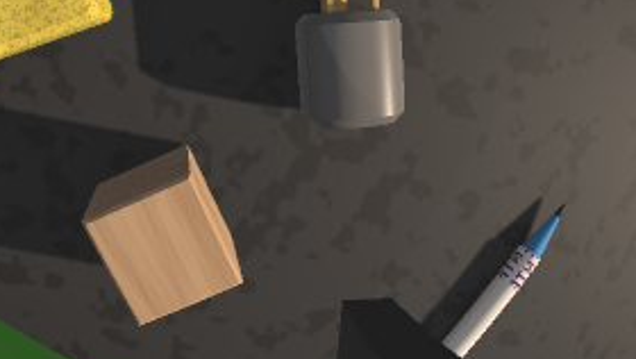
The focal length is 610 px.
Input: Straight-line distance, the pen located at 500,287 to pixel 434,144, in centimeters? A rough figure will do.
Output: 6 cm
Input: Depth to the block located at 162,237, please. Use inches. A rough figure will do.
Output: 6 in
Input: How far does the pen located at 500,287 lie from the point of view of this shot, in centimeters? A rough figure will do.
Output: 21 cm
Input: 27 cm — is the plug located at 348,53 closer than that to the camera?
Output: yes
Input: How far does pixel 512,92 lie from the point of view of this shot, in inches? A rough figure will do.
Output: 8 in
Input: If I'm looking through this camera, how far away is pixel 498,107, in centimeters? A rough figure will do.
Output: 20 cm
